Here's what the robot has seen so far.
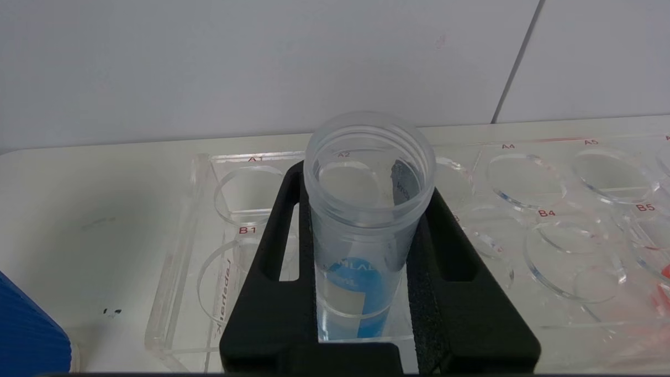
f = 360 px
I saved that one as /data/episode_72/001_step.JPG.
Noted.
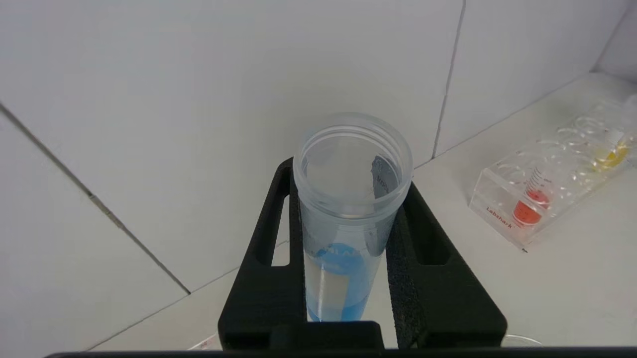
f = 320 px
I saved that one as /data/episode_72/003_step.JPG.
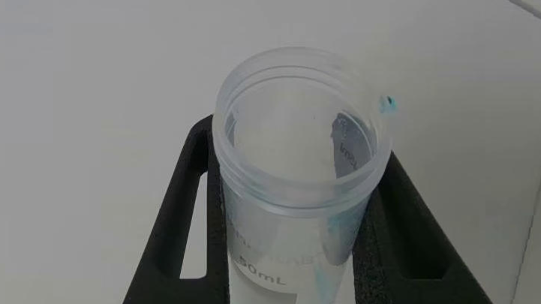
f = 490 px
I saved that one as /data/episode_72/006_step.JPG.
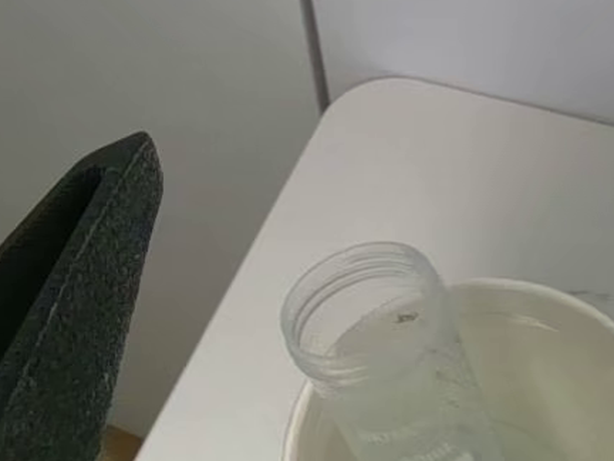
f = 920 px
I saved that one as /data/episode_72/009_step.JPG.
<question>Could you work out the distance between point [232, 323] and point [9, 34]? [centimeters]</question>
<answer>24.6 centimetres.</answer>
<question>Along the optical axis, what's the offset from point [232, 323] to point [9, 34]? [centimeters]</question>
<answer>16.6 centimetres.</answer>
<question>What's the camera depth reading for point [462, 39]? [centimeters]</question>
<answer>33.1 centimetres.</answer>
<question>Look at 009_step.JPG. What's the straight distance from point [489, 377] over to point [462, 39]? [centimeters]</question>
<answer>16.6 centimetres.</answer>
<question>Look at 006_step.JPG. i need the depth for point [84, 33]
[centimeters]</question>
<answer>27.7 centimetres.</answer>
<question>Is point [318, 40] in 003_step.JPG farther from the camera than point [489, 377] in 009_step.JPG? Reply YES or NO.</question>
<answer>YES.</answer>
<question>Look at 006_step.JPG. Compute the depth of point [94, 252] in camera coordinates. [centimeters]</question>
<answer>26.5 centimetres.</answer>
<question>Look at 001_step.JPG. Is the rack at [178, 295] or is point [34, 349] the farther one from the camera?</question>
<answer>The rack at [178, 295].</answer>
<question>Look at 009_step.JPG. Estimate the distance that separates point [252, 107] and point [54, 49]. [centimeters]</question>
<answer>11.6 centimetres.</answer>
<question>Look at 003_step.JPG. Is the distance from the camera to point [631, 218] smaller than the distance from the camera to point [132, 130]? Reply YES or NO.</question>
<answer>NO.</answer>
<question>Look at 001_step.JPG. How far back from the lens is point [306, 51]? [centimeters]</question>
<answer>22.6 centimetres.</answer>
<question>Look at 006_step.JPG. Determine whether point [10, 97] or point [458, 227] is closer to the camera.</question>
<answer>Point [10, 97].</answer>
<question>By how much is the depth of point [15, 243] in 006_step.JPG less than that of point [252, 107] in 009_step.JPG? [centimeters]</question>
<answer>17.8 centimetres.</answer>
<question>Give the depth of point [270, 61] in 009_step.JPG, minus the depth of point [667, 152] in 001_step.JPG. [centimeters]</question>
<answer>11.6 centimetres.</answer>
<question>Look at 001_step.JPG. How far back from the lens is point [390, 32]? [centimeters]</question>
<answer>22.0 centimetres.</answer>
